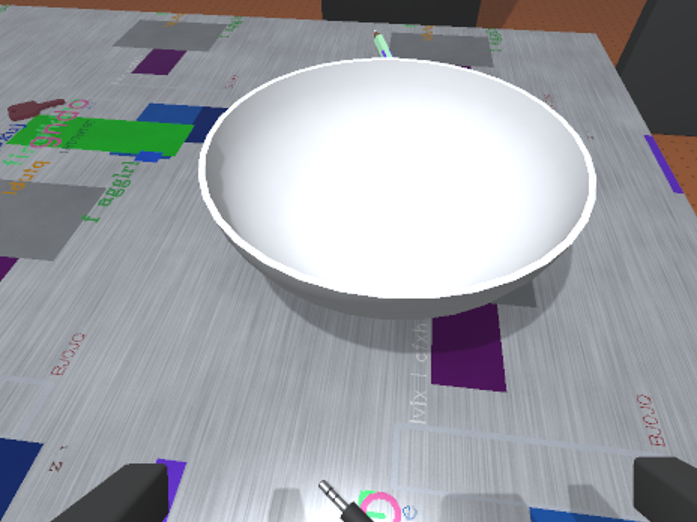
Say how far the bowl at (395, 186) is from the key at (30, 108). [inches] 11.9
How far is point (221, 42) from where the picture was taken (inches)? 17.3
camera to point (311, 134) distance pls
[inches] 11.1
